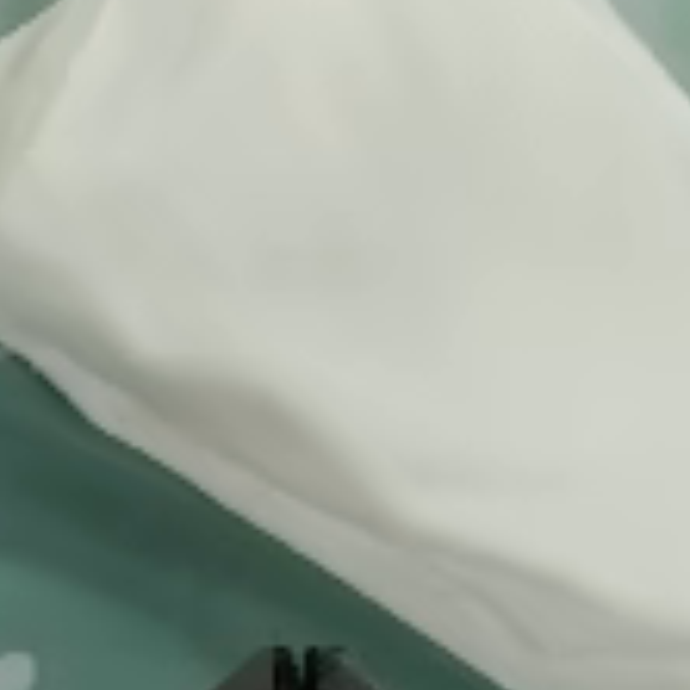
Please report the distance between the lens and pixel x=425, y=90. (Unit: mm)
about 384 millimeters
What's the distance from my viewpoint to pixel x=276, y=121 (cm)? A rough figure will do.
about 36 centimeters
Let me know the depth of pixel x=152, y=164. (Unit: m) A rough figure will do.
about 0.33 meters
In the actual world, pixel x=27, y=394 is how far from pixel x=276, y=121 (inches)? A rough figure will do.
about 3 inches
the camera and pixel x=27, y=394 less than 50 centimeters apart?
yes
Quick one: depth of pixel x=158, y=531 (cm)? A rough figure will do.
about 35 centimeters
